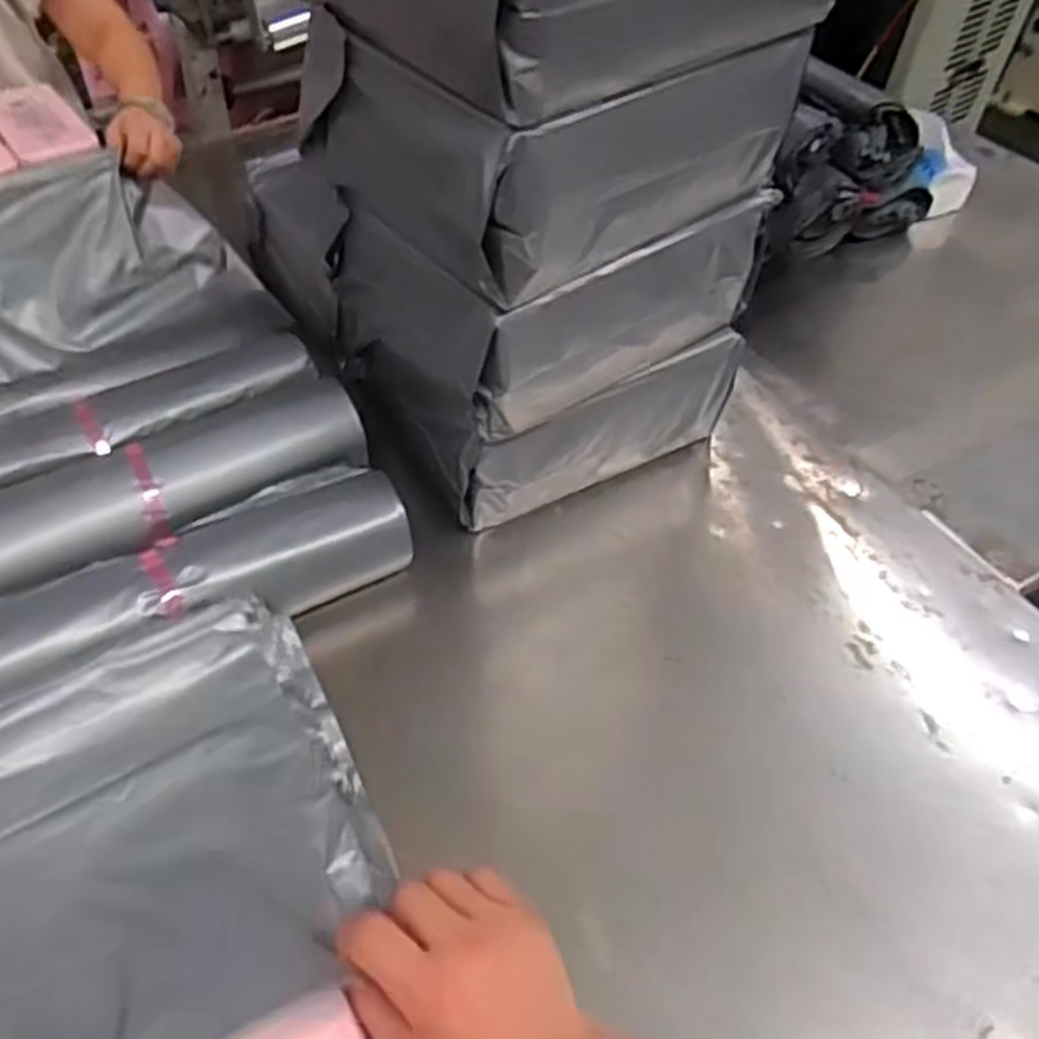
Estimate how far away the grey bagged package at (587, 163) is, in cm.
66.6
